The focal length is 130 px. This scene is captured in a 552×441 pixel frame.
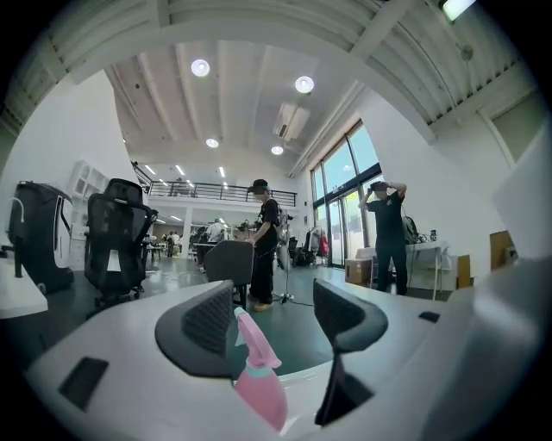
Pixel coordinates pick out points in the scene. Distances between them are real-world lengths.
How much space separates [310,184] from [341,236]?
300.5 cm

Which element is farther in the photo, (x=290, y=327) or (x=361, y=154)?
(x=361, y=154)

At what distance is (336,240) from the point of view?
13.825 ft

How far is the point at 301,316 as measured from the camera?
1106 millimetres

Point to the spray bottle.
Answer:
[260,391]

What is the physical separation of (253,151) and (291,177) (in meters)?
2.508

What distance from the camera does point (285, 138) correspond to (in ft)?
16.027

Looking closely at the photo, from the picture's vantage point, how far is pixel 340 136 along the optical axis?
3.820 meters

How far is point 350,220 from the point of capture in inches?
146.92

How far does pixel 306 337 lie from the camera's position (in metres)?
0.767

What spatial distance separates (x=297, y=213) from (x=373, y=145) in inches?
180.62

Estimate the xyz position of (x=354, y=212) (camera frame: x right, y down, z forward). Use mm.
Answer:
(2446, -195, 3618)

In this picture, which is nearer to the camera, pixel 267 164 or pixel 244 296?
pixel 244 296

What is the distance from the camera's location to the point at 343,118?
10.725ft

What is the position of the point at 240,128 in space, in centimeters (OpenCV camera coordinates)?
(-161.9, -426.4, 530.1)

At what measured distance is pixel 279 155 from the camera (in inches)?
271.22

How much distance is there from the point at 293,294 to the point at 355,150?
436.9 cm
